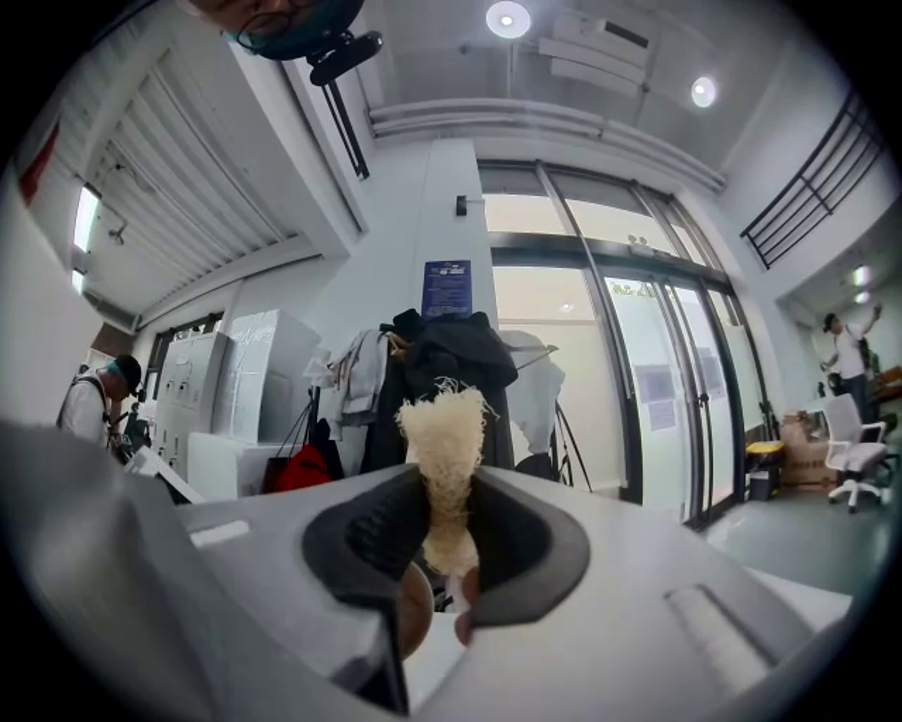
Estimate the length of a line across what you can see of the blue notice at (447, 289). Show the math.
True size ≈ 30.1 cm
Opposite edges: (423, 291), (471, 289)
Apparent size = sqrt((471 - 423)^2 + (291 - 289)^2) = 48 px
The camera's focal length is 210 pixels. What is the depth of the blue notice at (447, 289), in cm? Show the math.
Depth = focal length * true size / apparent size = 210 * 30.1 / 48 = 131.7 cm
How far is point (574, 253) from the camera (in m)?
1.70
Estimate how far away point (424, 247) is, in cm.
142.4
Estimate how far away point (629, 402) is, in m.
1.28
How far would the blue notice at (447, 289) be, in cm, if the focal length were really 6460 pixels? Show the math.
Depth = focal length * true size / apparent size = 6460 * 30.1 / 48 = 4051.0 cm
